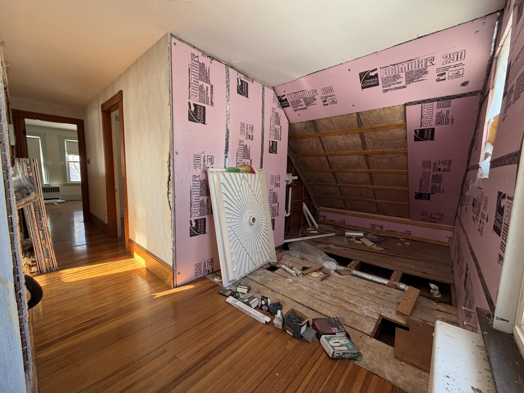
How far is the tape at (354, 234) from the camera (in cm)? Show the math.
Edges: (344, 233), (363, 234)
Physical size ≈ 36.3 cm
Size in the image = √((363 − 344)² + (234 − 233)²) = 19 px
Focal length ≈ 210 px
Distance from the camera = focal length × physical size ÷ size in the image = 210 × 36.3 ÷ 19 = 401.2 cm
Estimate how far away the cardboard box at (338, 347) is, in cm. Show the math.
Edges: (320, 338), (361, 358)
Physical size ≈ 29.8 cm
Size in the image = √((361 − 320)² + (358 − 338)²) = 46 px
Distance from the camera = focal length × physical size ÷ size in the image = 210 × 29.8 ÷ 46 = 136.0 cm
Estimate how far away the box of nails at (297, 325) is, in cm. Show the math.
Edges: (284, 314), (306, 329)
Physical size ≈ 19.5 cm
Size in the image = √((306 − 284)² + (329 − 314)²) = 27 px
Distance from the camera = focal length × physical size ÷ size in the image = 210 × 19.5 ÷ 27 = 151.7 cm
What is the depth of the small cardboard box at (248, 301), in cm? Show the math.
Edges: (240, 297), (257, 306)
Physical size ≈ 16.5 cm
Size in the image = √((257 − 240)² + (306 − 297)²) = 19 px
Distance from the camera = focal length × physical size ÷ size in the image = 210 × 16.5 ÷ 19 = 182.4 cm
